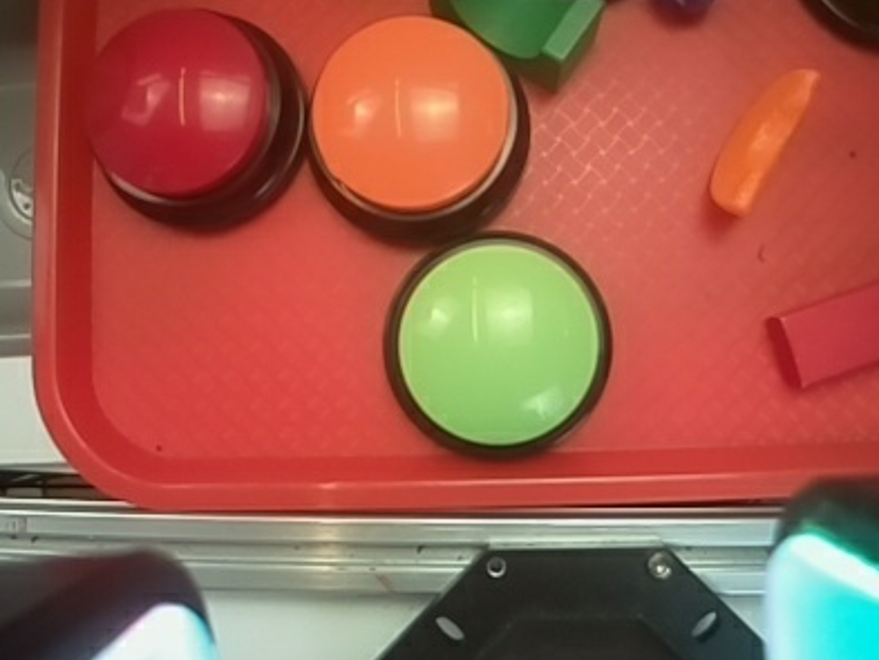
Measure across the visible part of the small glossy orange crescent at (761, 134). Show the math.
Real size ≈ 6.1 cm
Edge pixels: (718, 209), (799, 69)
Size in pixels = √((799 − 718)² + (209 − 69)²) = 162 px
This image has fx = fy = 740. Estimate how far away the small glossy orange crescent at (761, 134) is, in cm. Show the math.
Depth = focal length × real size / size in pixels = 740 × 6.1 / 162 = 27.9 cm
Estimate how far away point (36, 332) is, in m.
0.277
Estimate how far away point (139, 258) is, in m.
0.293
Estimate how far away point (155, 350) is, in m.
0.291
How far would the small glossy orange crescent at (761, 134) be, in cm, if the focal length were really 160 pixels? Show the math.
Depth = focal length × real size / size in pixels = 160 × 6.1 / 162 = 6.0 cm
